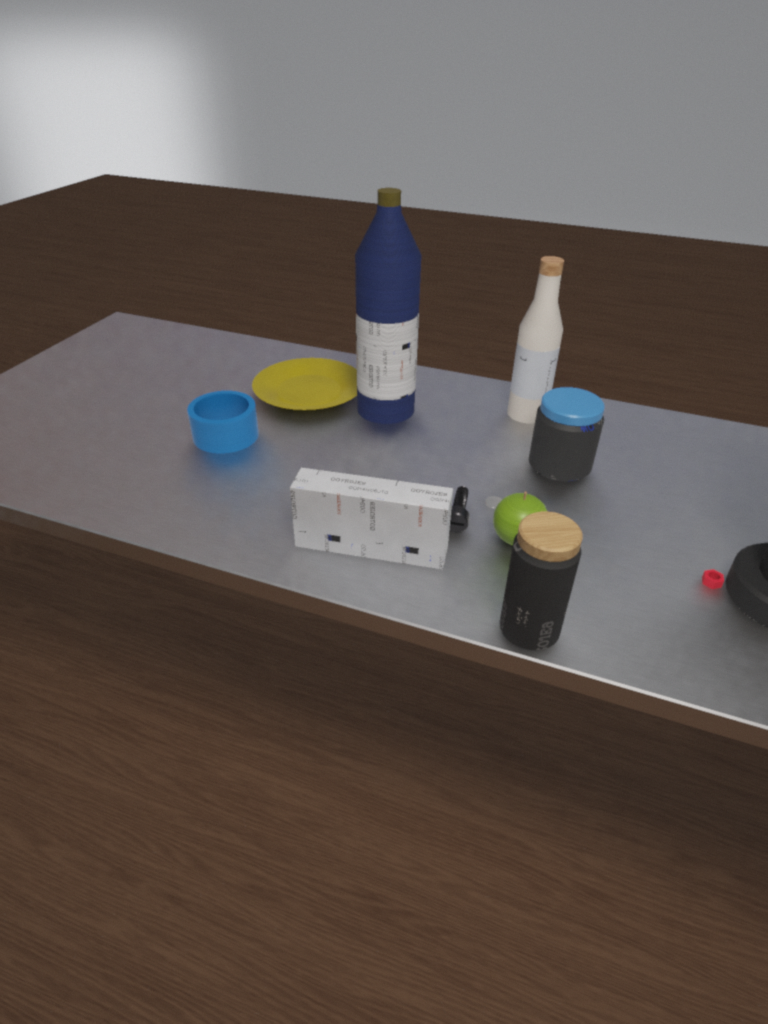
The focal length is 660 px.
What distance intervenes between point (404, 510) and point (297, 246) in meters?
4.070

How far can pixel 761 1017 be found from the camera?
1.091 metres

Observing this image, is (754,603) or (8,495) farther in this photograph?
(8,495)

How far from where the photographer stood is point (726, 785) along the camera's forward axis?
141.1cm

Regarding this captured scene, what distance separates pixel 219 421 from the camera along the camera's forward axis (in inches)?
35.19

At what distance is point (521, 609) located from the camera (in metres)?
0.618

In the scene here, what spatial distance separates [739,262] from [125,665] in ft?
14.153

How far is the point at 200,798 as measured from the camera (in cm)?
137.4

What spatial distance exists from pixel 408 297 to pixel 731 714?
613 mm

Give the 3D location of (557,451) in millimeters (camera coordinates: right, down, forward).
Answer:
(221, -77, 845)

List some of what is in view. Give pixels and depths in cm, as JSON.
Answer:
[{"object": "box", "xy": [371, 517], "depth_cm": 71.6}]

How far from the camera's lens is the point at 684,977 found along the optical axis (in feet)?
3.721

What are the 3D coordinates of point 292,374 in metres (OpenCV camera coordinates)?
(-0.151, -0.228, 1.097)

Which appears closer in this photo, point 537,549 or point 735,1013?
point 537,549

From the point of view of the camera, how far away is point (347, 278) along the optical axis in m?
3.864

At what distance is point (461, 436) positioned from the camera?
962 mm

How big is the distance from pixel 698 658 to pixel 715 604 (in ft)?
0.281
